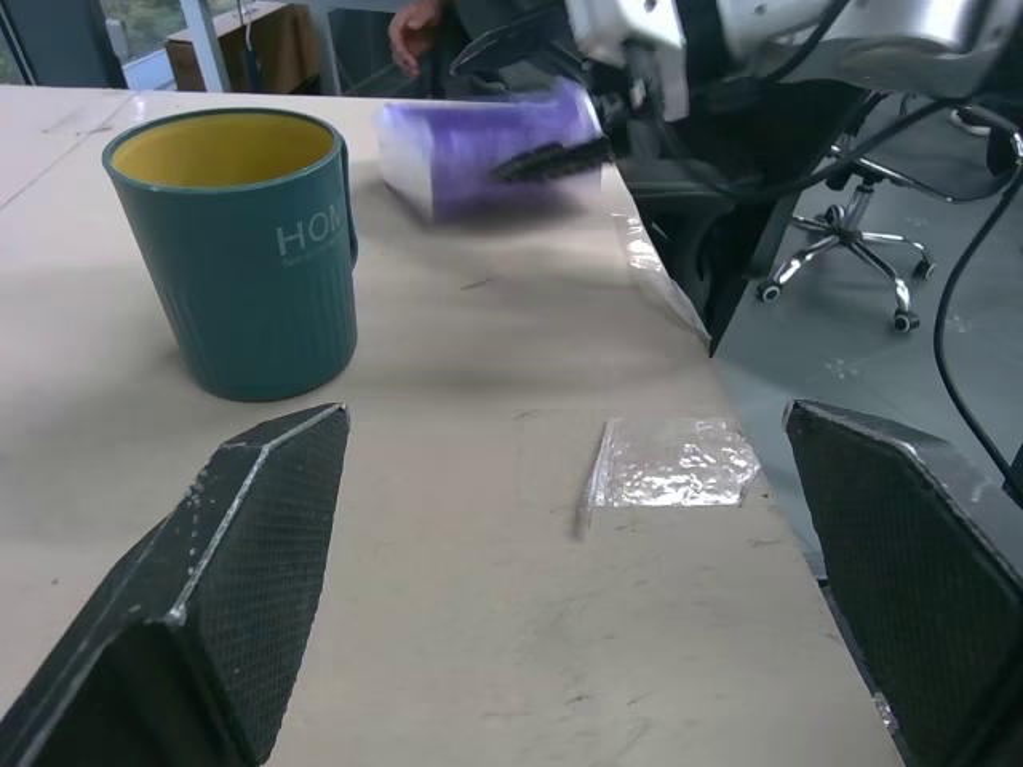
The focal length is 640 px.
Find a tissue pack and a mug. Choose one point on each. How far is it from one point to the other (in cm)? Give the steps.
Tissue pack: at (488, 151), depth ≈ 37.1 cm
Mug: at (243, 250), depth ≈ 22.4 cm
Offset across the image ≈ 12.1 cm
Depth offset = 37.1 - 22.4 = 14.7 cm
Distance = sqrt(offset across the image^2 + depth offset^2) = sqrt(12.1^2 + 14.7^2) = 19.0 cm
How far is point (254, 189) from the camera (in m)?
0.211
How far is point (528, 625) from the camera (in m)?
0.188
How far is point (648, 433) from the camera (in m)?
0.253
